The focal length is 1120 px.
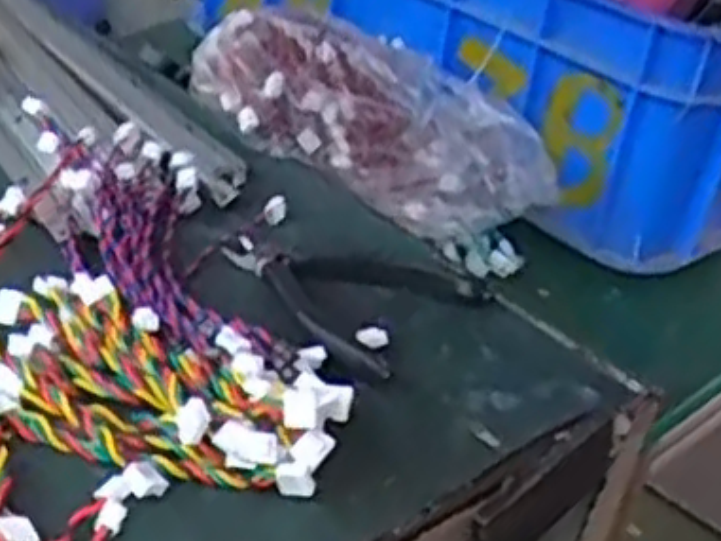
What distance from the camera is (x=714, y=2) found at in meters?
0.824

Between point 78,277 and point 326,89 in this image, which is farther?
point 326,89

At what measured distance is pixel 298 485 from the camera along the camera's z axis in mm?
505

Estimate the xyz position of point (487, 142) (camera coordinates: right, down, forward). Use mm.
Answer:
(94, -95, 836)

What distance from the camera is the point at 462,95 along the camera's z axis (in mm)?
837

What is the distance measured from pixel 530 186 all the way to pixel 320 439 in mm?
360

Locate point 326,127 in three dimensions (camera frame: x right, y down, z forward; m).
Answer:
(-0.025, -0.104, 0.811)

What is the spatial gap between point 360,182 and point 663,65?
0.742ft

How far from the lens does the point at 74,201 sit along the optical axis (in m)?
0.682

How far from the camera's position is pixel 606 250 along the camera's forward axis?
85.8 cm

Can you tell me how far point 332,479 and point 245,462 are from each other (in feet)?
0.144

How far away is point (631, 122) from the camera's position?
82.2 centimetres

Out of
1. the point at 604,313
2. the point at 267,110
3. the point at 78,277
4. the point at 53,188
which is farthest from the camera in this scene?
the point at 604,313

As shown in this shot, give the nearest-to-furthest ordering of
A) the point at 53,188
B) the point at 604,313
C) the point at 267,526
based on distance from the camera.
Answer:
1. the point at 267,526
2. the point at 53,188
3. the point at 604,313

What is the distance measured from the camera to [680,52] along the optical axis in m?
0.775

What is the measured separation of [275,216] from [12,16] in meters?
0.358

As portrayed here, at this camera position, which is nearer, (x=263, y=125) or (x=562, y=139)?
(x=263, y=125)

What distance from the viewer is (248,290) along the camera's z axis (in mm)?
661

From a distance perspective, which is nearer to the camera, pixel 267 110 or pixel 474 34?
pixel 267 110

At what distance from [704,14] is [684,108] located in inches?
3.49

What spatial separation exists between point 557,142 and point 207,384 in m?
0.454

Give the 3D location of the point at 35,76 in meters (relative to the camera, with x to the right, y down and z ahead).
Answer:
(-0.248, -0.148, 0.842)

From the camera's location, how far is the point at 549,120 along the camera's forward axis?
0.883 metres
